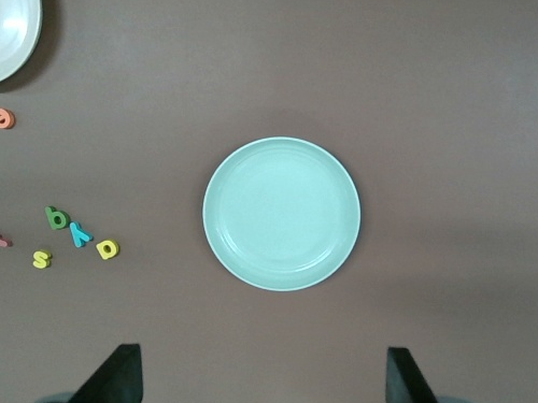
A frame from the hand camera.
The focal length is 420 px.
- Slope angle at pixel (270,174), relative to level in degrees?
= 3
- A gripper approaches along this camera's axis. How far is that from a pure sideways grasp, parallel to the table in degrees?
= 78
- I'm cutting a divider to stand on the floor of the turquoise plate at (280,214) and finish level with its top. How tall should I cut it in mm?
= 19
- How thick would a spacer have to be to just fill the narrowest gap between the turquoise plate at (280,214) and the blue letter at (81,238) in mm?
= 163
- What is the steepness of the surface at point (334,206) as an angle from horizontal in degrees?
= 22
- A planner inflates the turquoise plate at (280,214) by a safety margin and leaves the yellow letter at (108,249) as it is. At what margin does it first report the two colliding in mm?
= 130
